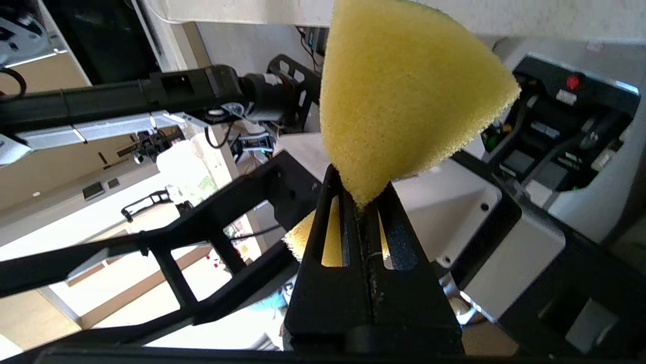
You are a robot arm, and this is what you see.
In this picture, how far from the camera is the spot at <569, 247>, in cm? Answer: 35.5 centimetres
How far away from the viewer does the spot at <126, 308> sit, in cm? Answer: 325.5 centimetres
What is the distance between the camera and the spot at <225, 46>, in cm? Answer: 298.7 centimetres
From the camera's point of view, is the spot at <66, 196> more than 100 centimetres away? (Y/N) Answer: Y
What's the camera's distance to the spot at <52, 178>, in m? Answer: 2.852 metres
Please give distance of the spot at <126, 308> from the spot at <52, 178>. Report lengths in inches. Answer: 56.8 inches
